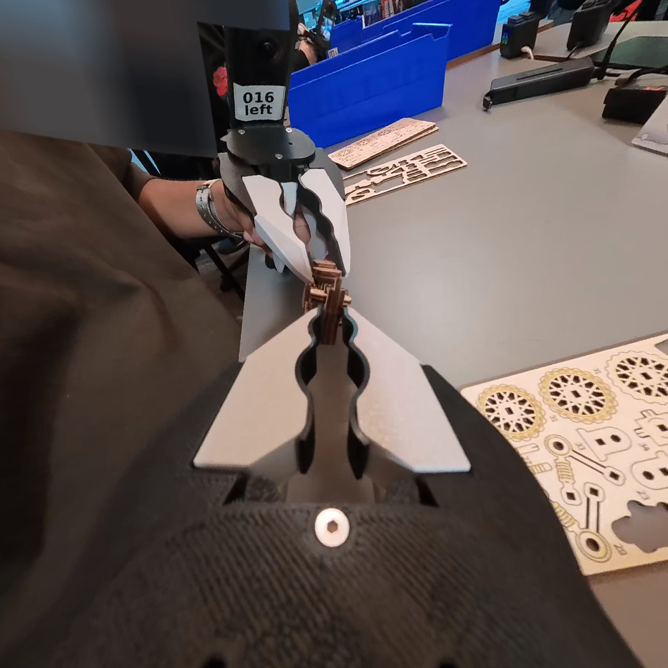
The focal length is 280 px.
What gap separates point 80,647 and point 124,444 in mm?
192

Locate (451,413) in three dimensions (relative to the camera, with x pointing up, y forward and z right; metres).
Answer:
(-0.022, 0.077, 0.032)

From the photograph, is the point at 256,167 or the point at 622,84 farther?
the point at 622,84

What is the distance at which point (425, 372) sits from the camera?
91 mm

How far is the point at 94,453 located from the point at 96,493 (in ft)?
0.079

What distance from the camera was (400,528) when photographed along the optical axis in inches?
1.96

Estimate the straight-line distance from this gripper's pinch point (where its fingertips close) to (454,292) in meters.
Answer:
0.128

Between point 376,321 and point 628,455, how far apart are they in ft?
0.528

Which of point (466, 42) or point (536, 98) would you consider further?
point (466, 42)

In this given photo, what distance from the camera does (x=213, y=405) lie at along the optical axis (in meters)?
0.079

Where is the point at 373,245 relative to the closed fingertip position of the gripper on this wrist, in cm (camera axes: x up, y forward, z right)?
(8.2, 15.3, 4.3)

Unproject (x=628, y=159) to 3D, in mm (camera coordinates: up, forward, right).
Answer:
(172, 276, 291)

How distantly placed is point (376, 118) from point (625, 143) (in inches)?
15.17

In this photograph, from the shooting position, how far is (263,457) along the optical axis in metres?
0.065

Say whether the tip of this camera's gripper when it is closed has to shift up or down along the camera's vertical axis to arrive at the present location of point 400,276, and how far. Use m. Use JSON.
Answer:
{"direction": "up", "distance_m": 0.039}

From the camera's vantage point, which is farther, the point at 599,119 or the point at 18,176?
the point at 599,119

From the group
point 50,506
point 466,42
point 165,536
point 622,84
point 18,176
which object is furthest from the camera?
point 466,42

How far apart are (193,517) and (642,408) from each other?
0.206 meters

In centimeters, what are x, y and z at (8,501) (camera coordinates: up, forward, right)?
(-8.8, 14.8, -17.1)

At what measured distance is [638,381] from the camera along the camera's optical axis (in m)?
0.152

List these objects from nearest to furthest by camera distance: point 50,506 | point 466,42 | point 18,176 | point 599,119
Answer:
point 50,506, point 18,176, point 599,119, point 466,42

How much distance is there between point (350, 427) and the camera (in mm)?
76

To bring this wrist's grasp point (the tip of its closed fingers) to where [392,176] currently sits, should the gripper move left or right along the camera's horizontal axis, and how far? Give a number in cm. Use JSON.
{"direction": "right", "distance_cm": 8.1}

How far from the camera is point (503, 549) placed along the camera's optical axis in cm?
4.7

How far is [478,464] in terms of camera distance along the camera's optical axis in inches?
2.53

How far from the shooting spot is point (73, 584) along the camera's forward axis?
0.156m

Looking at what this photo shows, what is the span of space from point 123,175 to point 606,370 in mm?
479
